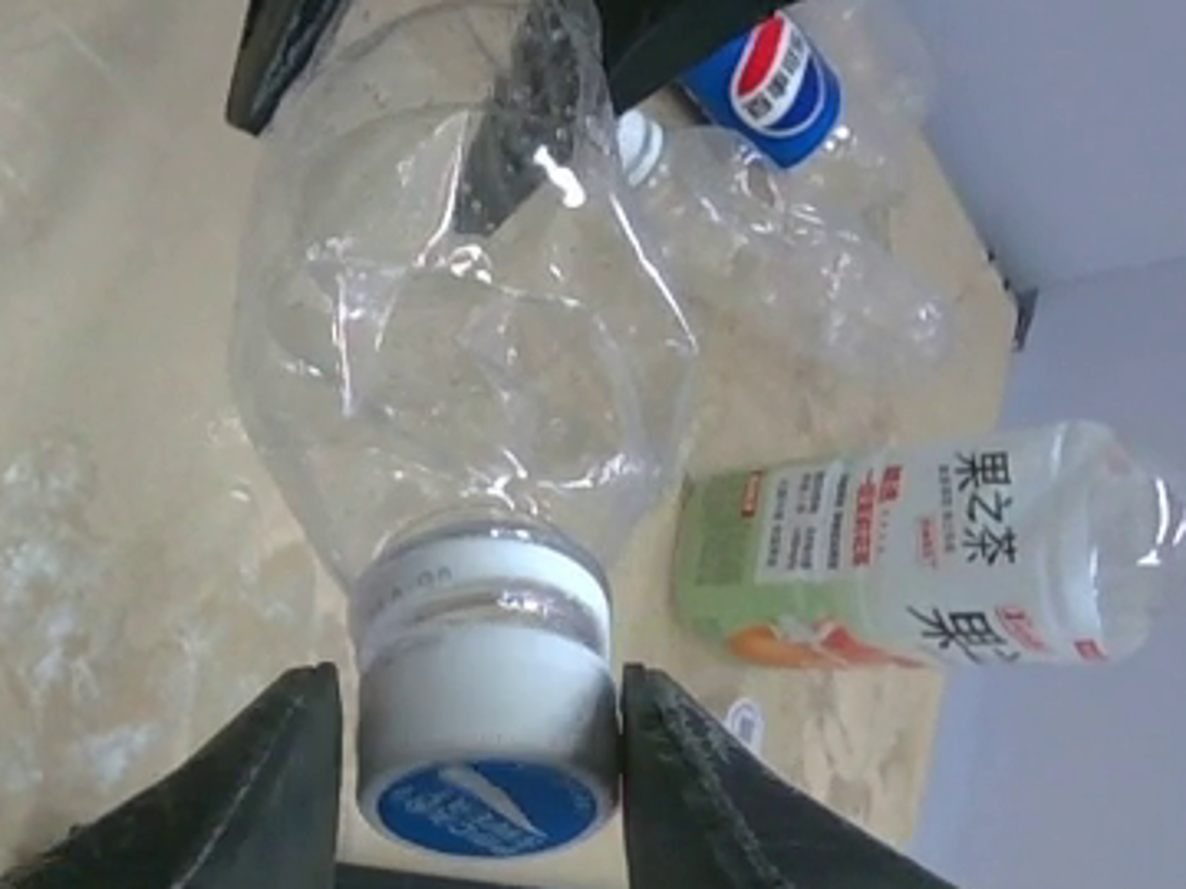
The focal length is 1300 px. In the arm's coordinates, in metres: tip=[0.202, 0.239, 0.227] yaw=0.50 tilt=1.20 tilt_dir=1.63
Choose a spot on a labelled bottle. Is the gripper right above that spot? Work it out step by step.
Labelled bottle: at (1009, 548)
Where the gripper would land: (478, 699)
Offset right in the picture: about 0.347 m
Offset up in the picture: about 0.054 m
Picture right, in the arm's axes = (cos(yaw), sin(yaw)) = (cos(0.50), sin(0.50)) = (0.878, 0.479)
Picture up, in the arm's axes = (-sin(yaw), cos(yaw)) = (-0.479, 0.878)
Move = offset right * picture right + offset up * picture up = 0.347 * (0.878, 0.479) + 0.054 * (-0.479, 0.878) = (0.279, 0.214) m
New position = tip + move = (0.202, 0.239) + (0.279, 0.214) = (0.481, 0.453) m
Distance to move = sqrt(0.279^2 + 0.214^2) = 0.352 m
Lined up (within 0.02 m)? 0.352 >= 0.02, so no
